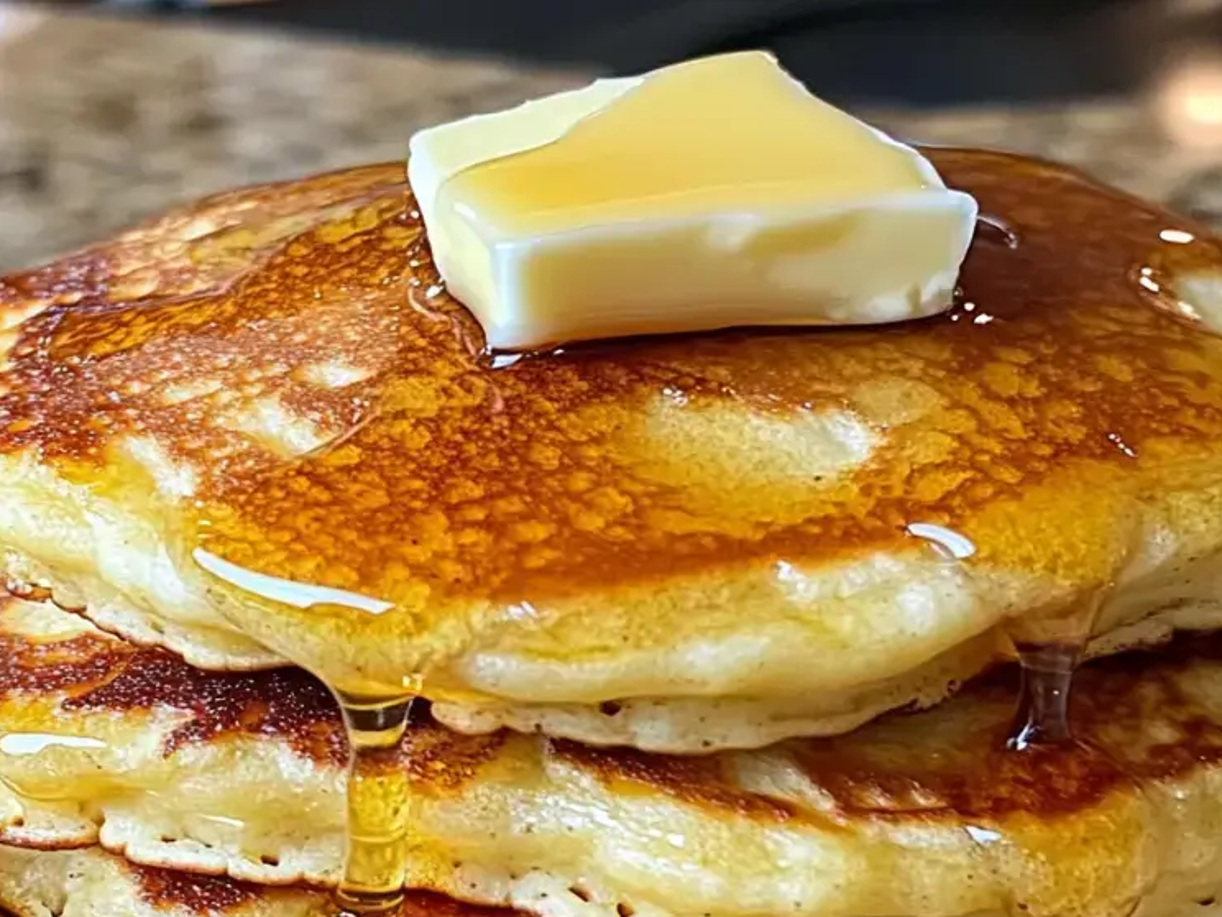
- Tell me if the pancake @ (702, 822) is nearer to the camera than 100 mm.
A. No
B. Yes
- A. No
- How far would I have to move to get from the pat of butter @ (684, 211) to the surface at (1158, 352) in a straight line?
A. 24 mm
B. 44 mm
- B. 44 mm
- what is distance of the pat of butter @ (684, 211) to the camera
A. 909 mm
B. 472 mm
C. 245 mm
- C. 245 mm
